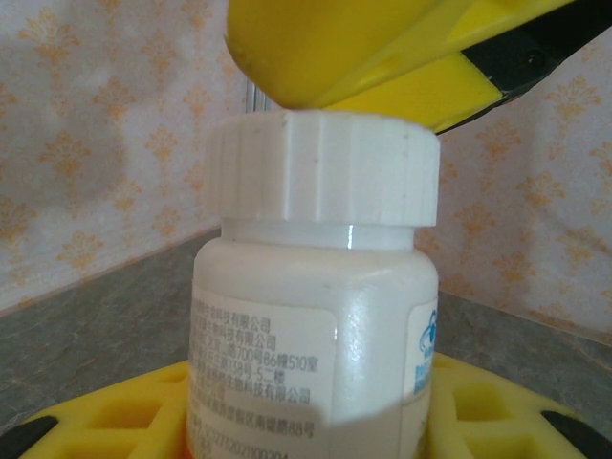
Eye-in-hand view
Q1. How far is the surface at column 127, row 405 from where the picture was taken?
A1. around 6.7 centimeters

Q2. camera to the surface at column 183, row 183 distance pls
A2. around 61.3 centimeters

Q3. Depth check: which is nearer the camera, the surface at column 34, row 289 or the surface at column 510, row 252?
A3. the surface at column 34, row 289

